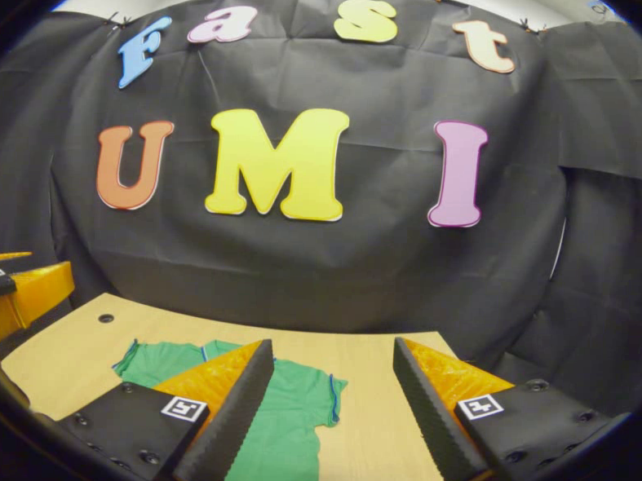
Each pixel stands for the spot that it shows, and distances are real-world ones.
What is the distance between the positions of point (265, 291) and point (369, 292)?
0.272 m

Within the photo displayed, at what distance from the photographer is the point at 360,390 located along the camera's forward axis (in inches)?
18.25

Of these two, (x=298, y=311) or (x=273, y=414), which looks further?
(x=298, y=311)

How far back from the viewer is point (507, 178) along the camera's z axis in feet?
1.896

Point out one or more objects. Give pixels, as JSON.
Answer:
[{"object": "wooden table", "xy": [369, 435]}]

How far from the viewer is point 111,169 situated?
595 mm

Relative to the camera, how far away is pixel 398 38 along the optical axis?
0.567 meters

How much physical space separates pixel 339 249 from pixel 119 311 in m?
0.702

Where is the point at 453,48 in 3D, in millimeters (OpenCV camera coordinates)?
(432, -711, 551)

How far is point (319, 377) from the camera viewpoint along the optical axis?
0.502 metres

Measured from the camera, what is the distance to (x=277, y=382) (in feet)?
1.545

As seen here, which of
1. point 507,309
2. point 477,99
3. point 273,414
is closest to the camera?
point 273,414

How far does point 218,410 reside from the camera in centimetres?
7.1

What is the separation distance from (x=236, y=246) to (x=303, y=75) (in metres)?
0.552

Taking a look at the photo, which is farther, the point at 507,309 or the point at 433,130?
the point at 507,309

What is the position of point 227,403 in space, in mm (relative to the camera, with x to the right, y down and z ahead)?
(-37, 71, 78)

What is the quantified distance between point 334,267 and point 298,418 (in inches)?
15.92

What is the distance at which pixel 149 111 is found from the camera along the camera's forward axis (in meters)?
0.586
